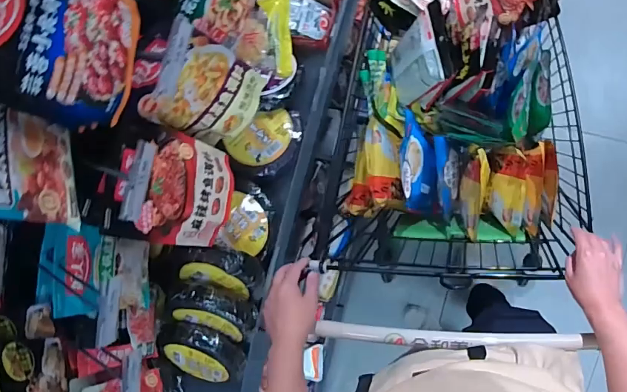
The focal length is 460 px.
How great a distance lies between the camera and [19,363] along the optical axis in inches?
22.21

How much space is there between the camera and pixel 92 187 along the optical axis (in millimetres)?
624

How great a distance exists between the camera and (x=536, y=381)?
0.42 m

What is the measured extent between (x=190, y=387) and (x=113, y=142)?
749 millimetres

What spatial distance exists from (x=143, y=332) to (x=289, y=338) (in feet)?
1.32

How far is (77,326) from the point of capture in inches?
28.05

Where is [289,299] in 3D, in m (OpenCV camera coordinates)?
(-0.038, 0.155, 0.673)

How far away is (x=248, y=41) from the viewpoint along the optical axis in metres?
0.98

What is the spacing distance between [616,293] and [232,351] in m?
0.78

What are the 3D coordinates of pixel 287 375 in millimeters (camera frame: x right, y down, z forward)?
(-39, 242, 579)

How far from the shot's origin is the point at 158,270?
1.00m

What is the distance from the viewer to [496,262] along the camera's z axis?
1.41m

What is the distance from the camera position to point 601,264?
555mm

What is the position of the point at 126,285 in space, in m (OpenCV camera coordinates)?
(-0.350, 0.174, 0.794)

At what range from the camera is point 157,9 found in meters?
0.68
